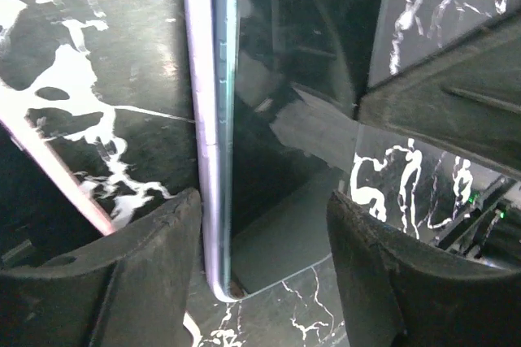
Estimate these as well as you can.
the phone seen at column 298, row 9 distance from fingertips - 7.9 centimeters
